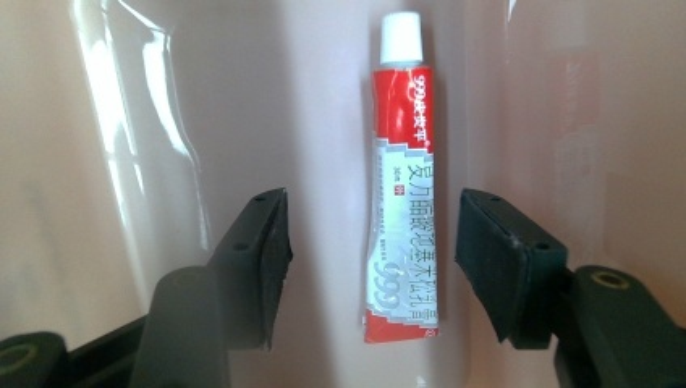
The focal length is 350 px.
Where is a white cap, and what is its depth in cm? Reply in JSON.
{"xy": [402, 39], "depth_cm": 12.3}
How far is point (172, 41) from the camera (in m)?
0.128
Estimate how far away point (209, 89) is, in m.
0.132
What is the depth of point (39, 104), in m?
0.131
